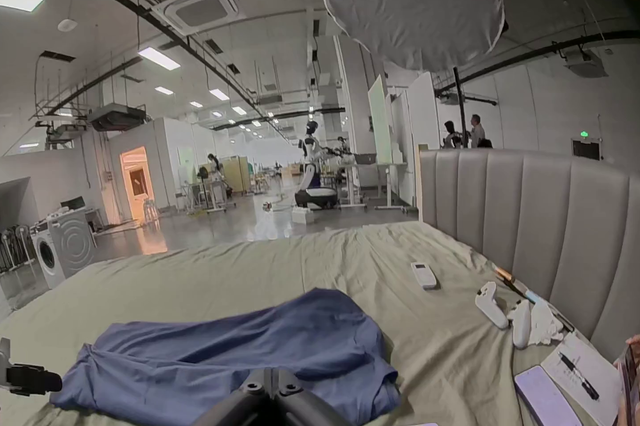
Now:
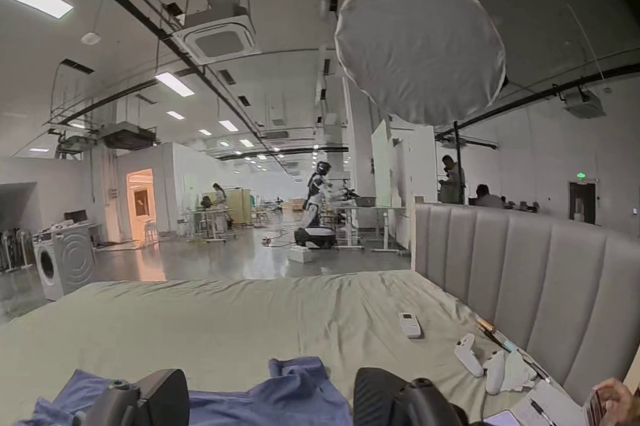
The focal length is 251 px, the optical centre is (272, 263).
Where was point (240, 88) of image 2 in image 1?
[228, 56]
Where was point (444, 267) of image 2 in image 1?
[455, 216]
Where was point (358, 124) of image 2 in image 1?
[353, 83]
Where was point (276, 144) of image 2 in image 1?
[270, 109]
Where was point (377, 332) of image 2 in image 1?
[389, 284]
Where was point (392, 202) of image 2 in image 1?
[393, 158]
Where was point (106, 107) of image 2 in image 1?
[92, 91]
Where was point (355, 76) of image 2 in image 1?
[346, 26]
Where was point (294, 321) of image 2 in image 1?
[298, 278]
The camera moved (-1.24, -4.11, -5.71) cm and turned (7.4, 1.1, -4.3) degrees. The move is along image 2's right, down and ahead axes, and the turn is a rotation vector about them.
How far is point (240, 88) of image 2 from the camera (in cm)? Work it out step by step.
Same point in image 1: (228, 56)
Lens distortion: too large to triangulate
Estimated depth ≈ 675.0 cm
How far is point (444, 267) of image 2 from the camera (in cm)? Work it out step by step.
Same point in image 1: (455, 216)
Lens distortion: too large to triangulate
Estimated depth ≈ 85.6 cm
